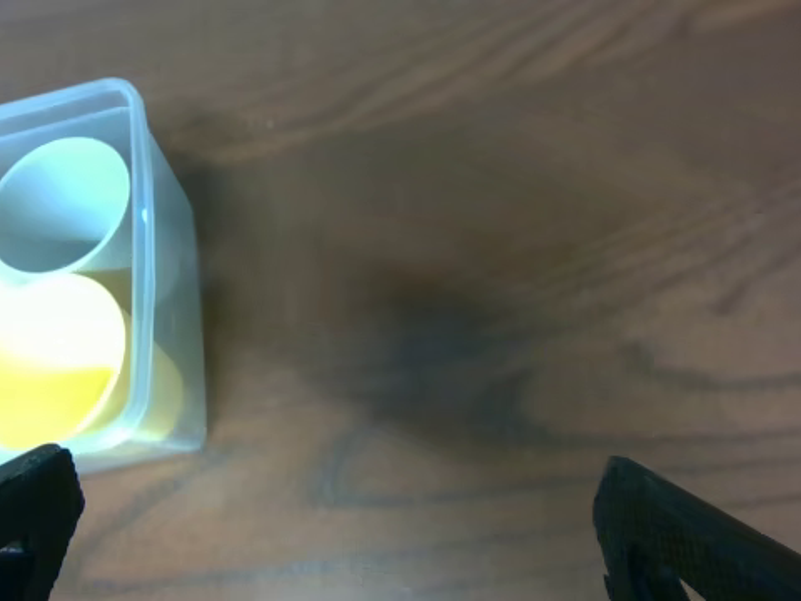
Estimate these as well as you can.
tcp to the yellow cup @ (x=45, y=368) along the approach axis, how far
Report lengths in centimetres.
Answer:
That'd be 15.1 centimetres.
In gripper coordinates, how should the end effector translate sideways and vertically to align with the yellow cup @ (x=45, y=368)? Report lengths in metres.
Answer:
Move the gripper 0.138 metres to the left and 0.068 metres down.
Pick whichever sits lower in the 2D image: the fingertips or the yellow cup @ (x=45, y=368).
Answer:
In the 2D image, the fingertips appear lower than the yellow cup @ (x=45, y=368).
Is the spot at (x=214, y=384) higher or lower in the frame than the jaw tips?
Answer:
In the frame, the spot at (x=214, y=384) appears higher than the jaw tips.
